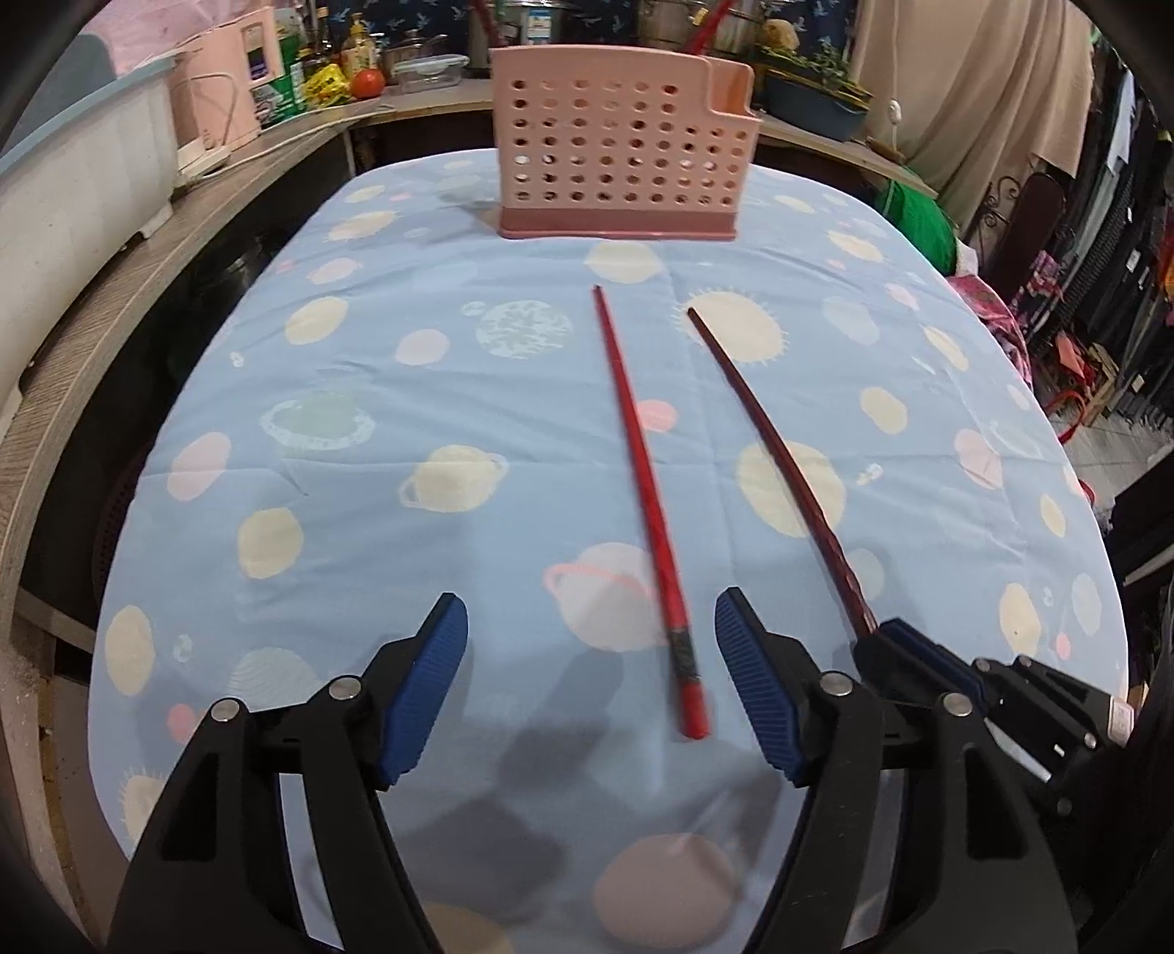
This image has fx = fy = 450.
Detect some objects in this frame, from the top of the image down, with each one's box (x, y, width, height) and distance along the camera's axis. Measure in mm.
- pink plastic basket: [492, 45, 267, 194], 238 mm
- green bag: [875, 181, 82, 95], 714 mm
- red chopstick: [593, 285, 117, 455], 134 mm

